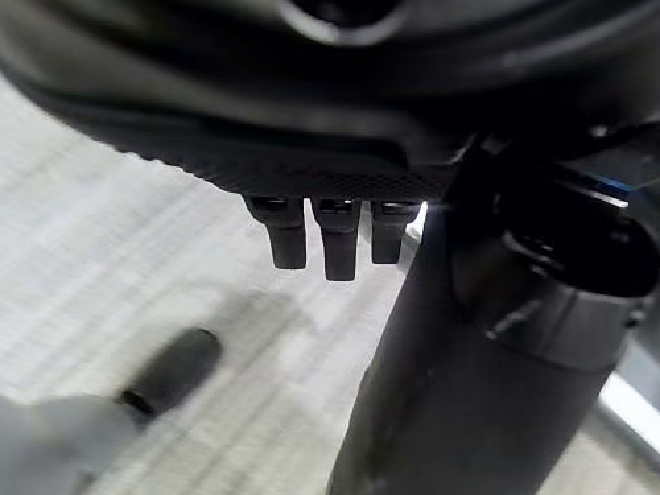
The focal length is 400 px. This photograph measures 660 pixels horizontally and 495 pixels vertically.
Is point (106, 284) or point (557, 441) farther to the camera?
point (106, 284)

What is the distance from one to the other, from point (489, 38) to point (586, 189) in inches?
1.10

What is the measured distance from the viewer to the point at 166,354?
21.87 inches

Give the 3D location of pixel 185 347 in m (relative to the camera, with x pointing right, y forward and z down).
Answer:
(-0.189, 0.560, 0.135)

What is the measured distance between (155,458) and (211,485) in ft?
0.253

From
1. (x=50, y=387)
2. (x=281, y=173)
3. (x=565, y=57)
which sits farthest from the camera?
(x=50, y=387)

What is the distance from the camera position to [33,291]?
561 millimetres

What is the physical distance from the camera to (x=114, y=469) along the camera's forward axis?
51.4 centimetres

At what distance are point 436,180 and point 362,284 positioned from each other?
55.5 cm

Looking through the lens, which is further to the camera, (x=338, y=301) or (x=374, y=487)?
(x=338, y=301)

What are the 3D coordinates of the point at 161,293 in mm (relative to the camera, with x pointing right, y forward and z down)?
(-223, 576, 65)

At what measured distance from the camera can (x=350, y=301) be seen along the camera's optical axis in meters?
0.607

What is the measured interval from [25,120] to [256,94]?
70.8 centimetres

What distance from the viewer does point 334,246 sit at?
0.177 metres

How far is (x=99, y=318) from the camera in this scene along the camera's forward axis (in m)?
0.559

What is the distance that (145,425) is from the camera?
0.530 meters

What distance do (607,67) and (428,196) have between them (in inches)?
1.35

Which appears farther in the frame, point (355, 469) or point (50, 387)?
point (50, 387)

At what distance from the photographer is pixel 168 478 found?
51.7 cm

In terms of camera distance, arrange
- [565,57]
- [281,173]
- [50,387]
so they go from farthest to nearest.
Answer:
[50,387], [281,173], [565,57]

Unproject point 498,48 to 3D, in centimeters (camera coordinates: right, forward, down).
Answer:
(1.9, 4.6, -2.3)

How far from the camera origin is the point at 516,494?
0.063 meters

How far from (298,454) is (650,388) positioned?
46.8 centimetres
